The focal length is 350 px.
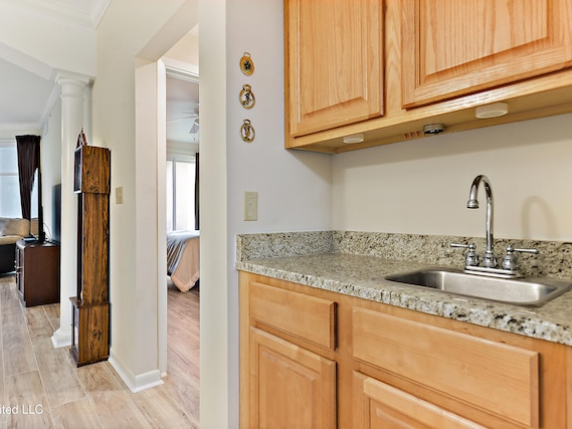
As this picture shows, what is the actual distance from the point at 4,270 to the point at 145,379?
5.07m

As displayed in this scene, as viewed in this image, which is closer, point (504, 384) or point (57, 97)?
point (504, 384)

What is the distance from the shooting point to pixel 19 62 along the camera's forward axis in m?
2.87

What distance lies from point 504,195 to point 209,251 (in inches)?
44.4

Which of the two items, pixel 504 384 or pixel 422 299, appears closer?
pixel 504 384

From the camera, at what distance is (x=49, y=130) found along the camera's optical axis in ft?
18.4

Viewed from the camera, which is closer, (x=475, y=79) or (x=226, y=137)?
(x=475, y=79)

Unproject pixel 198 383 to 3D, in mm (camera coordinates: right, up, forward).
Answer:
(-574, -1104, 2292)

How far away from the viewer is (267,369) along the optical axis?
4.20 ft

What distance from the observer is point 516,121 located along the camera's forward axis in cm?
119

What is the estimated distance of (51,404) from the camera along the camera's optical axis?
2.00m

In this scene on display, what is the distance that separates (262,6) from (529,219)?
4.32 feet

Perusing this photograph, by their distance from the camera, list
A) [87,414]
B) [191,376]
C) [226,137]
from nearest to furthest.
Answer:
1. [226,137]
2. [87,414]
3. [191,376]

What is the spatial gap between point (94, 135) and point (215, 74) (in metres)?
2.03

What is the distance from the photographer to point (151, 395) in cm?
215

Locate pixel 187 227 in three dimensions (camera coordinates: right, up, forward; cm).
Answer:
(-228, -30, 810)

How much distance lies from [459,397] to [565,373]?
21 centimetres

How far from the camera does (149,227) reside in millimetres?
2288

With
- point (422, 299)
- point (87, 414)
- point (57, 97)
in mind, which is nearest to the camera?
point (422, 299)

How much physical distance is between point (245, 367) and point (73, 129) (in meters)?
2.77

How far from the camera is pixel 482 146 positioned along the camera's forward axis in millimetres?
1288

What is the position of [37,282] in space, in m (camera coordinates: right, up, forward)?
(-2.95, -0.81, 4.11)

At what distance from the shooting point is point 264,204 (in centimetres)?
150
